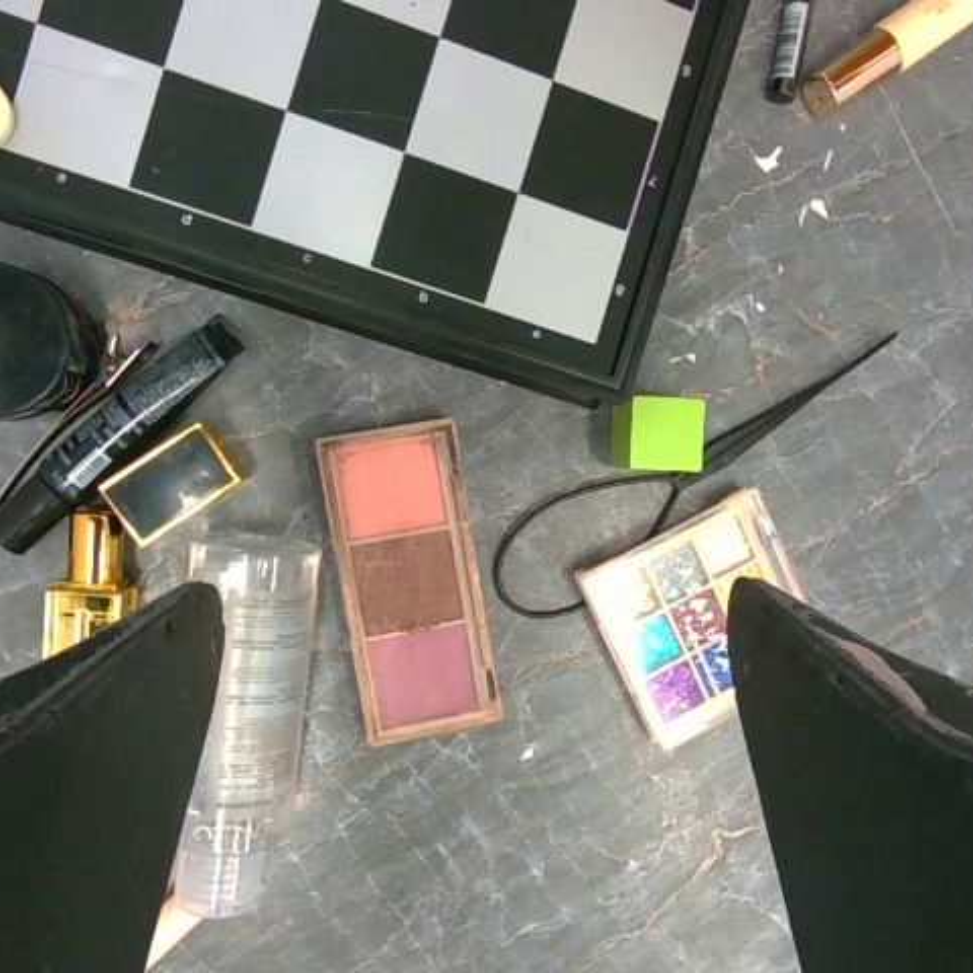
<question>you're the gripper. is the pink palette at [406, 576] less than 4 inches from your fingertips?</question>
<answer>Nope</answer>
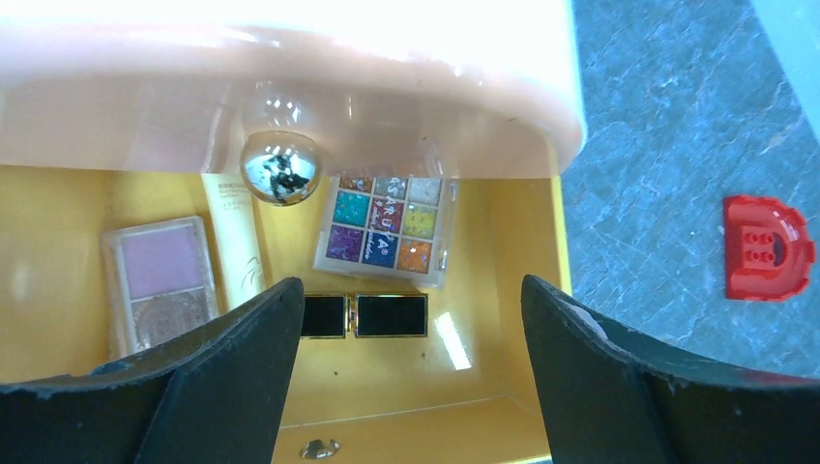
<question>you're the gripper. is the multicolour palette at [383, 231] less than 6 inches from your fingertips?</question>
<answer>Yep</answer>
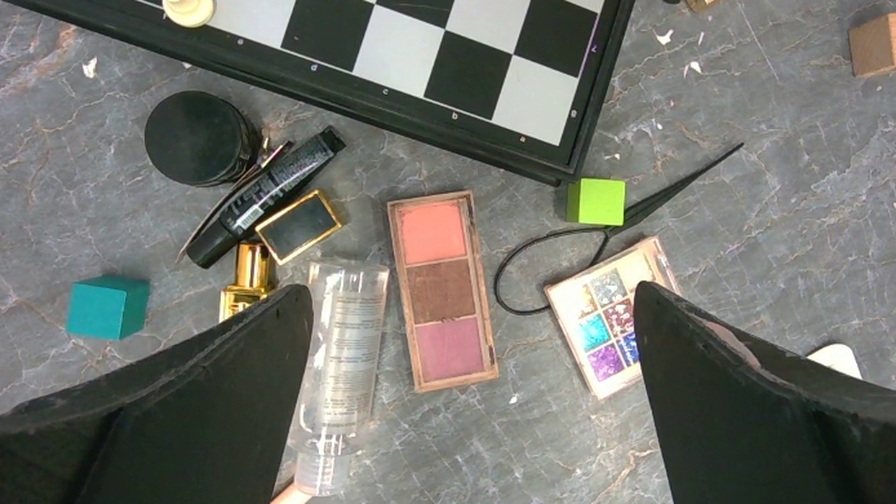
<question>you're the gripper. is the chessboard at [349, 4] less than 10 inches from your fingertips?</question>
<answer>Yep</answer>
